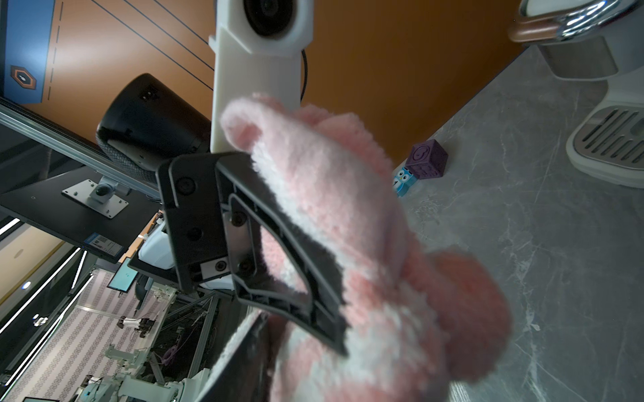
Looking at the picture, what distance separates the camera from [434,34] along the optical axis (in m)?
0.479

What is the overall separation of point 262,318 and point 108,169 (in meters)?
0.727

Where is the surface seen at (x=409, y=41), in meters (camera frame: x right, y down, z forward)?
(0.204, -0.312, 0.486)

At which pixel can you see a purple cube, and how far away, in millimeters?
[426, 158], 461 millimeters

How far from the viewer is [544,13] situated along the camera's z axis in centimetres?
18.6

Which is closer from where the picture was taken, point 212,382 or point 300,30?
point 212,382

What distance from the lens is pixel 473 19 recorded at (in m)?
0.464

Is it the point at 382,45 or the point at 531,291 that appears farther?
the point at 382,45

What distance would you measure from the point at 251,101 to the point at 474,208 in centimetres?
44.2

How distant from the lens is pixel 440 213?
438mm

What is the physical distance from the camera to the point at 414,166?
1.591 feet

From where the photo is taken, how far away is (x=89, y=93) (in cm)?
51.9

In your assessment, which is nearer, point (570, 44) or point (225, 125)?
point (225, 125)

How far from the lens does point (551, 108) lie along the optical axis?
366 mm

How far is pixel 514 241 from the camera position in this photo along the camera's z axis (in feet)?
1.063

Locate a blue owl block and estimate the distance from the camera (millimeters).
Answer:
(405, 181), 531 millimeters

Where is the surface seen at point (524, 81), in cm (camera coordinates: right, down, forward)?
(39.6, -20.2, 42.5)

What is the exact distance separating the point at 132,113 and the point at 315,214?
0.530 ft

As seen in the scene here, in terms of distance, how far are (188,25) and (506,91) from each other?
64.3 centimetres
